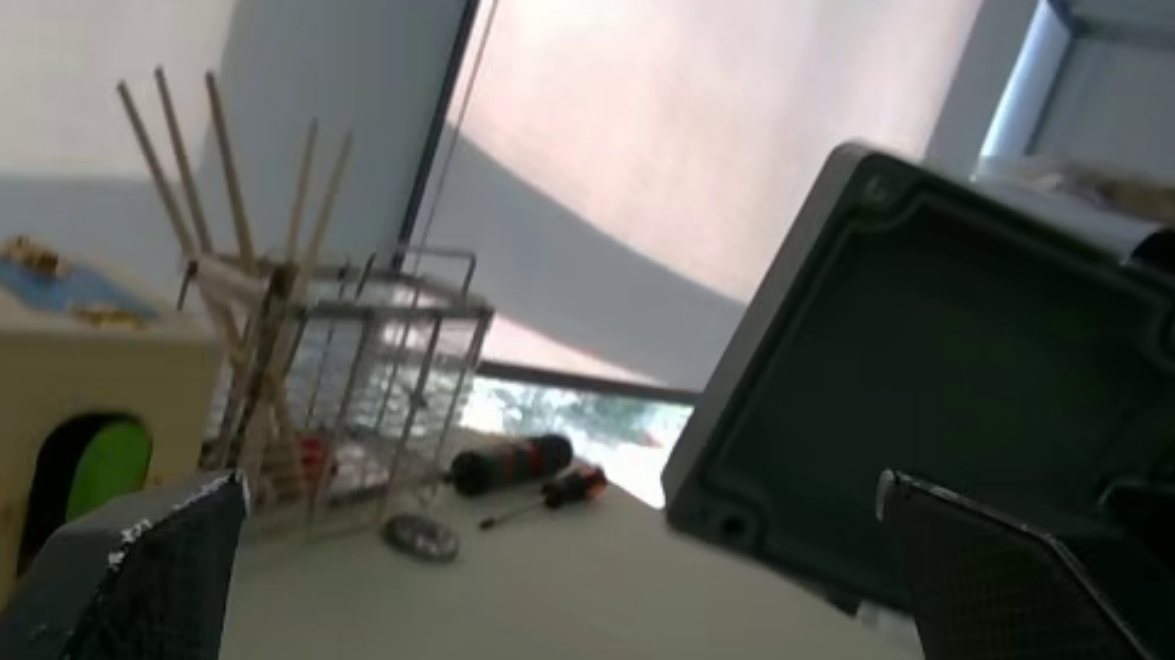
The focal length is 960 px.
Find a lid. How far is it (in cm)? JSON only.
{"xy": [935, 391], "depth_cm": 13.5}
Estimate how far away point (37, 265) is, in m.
0.42
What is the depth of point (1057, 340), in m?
0.13
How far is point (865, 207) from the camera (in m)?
0.13
